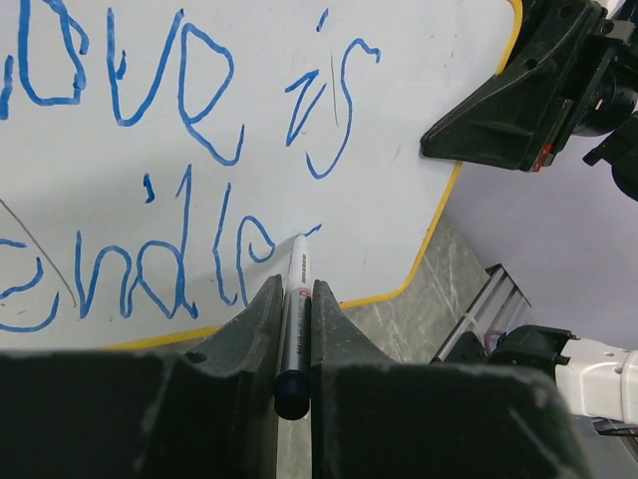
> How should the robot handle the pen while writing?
Grip it firmly around the barrel and press the tip only lightly against the surface.
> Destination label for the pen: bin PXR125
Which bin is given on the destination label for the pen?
The label gives bin PXR125.
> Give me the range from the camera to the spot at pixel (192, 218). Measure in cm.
17.6cm
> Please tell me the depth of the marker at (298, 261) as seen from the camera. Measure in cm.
17.5cm
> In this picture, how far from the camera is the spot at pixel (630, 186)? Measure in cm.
28.2cm
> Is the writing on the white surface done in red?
No, the writing is blue.
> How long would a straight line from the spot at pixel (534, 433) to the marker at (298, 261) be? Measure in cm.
14.6cm
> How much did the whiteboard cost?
Can't tell from the photo.
